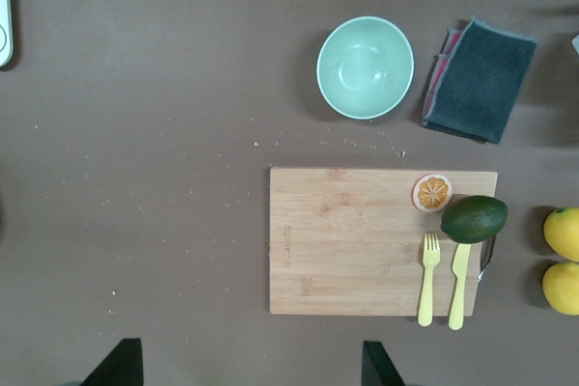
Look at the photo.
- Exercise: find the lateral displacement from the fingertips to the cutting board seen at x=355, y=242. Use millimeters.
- Right by 129mm.
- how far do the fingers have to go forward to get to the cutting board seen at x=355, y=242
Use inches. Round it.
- 16in.
